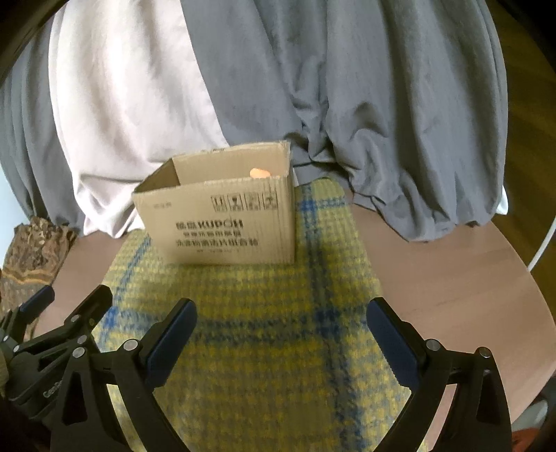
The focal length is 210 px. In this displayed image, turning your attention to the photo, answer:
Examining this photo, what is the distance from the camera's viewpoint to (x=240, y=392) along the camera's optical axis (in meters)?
0.191

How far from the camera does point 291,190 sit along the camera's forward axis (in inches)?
10.56

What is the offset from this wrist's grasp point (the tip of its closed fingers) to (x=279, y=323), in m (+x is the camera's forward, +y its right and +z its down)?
(0.129, -0.002, 0.071)

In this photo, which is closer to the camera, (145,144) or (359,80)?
(359,80)

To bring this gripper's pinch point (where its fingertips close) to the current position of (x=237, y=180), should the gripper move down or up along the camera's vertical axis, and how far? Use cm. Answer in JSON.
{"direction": "up", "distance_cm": 10.1}

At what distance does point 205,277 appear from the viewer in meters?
0.325

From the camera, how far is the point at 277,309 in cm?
27.4

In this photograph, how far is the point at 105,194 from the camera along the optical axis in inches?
15.65

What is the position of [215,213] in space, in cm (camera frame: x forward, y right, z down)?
(26.7, -8.3, -3.2)

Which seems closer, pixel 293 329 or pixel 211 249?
pixel 293 329

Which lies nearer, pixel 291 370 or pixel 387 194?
pixel 291 370

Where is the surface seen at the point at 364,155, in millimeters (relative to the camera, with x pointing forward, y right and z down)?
(418, 182, -179)

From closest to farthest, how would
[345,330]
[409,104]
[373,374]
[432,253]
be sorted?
[373,374] → [345,330] → [409,104] → [432,253]

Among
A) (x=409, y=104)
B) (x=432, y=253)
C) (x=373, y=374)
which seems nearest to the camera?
(x=373, y=374)

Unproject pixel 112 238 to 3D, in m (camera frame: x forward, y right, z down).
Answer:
(0.453, -0.460, 0.000)

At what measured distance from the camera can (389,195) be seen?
1.304 feet

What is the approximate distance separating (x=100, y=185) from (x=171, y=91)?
0.280 meters

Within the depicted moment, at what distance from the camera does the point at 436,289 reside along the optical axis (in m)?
0.265

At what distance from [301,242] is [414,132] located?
0.280 m

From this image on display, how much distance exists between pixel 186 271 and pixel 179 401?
213mm

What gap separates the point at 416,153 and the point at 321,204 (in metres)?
0.236

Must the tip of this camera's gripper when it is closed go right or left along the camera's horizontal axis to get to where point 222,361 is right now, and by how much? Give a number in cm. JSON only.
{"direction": "left", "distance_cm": 7.2}

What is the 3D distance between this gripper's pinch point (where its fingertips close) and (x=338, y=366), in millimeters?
146

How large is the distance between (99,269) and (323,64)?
0.687 m

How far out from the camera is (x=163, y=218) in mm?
280

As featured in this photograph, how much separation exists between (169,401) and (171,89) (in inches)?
21.29

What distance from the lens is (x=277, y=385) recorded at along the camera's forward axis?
0.645 ft
